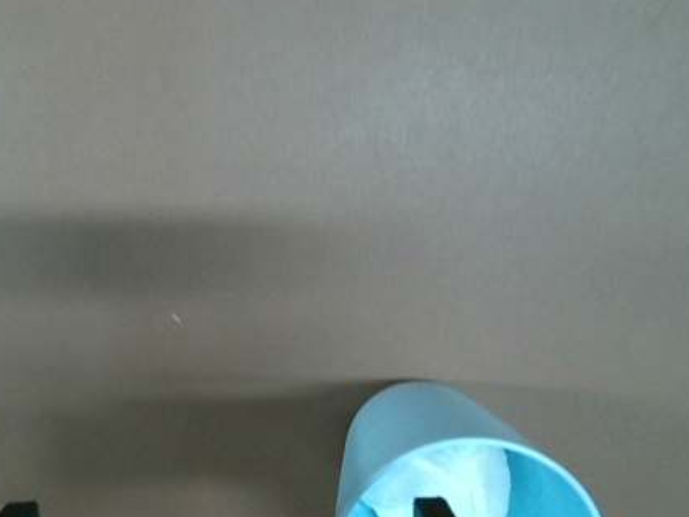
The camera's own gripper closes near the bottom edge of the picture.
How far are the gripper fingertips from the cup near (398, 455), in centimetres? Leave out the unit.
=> 4.8
